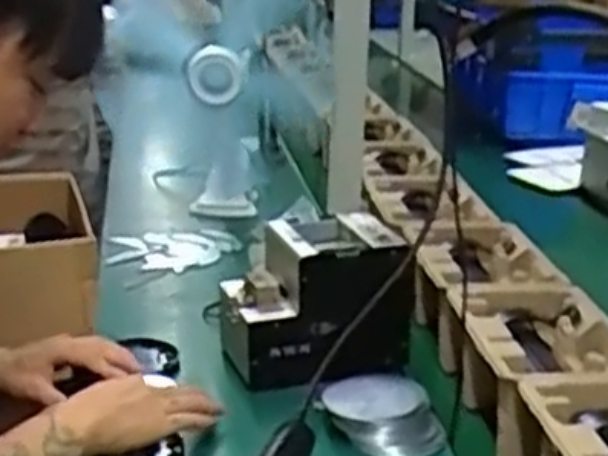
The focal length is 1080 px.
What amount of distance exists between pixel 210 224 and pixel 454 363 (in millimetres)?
625

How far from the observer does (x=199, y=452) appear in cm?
99.3

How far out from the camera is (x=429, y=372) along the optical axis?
1268 mm

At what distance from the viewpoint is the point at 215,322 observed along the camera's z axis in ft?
4.140

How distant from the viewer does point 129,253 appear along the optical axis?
59.04 inches

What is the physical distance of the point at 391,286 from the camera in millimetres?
1074

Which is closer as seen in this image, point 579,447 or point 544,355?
point 579,447

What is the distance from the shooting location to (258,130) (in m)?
1.922

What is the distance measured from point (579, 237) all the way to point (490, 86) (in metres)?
0.432

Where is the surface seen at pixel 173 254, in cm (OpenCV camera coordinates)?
(-18.1, 3.8, 150.3)

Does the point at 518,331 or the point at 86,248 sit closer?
the point at 518,331

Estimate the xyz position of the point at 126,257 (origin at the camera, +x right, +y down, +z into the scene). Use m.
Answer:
(-0.244, 0.042, 1.487)

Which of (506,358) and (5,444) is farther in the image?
(506,358)

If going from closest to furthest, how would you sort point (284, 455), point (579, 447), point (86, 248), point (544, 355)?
point (579, 447), point (284, 455), point (544, 355), point (86, 248)

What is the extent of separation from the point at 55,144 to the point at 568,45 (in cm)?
99.1

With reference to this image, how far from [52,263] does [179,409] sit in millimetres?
486

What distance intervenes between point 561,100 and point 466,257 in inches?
37.58

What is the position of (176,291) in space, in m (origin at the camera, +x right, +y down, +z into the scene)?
(-0.161, 0.081, 1.369)

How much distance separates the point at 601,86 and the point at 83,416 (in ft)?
4.686

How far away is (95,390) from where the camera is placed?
96.7 cm

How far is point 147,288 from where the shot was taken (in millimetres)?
1383

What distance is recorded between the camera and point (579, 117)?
2.123 metres

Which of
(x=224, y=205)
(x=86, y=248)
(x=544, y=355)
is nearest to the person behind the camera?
(x=544, y=355)
